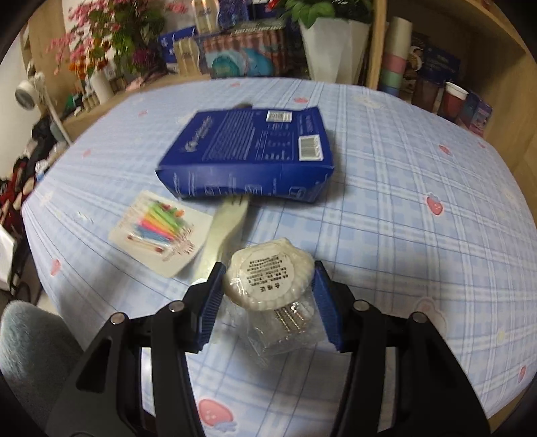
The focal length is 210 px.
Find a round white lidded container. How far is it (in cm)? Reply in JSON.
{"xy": [268, 274], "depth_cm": 10.6}
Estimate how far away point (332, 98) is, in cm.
32.7
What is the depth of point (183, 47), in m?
0.53
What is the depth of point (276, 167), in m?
0.15
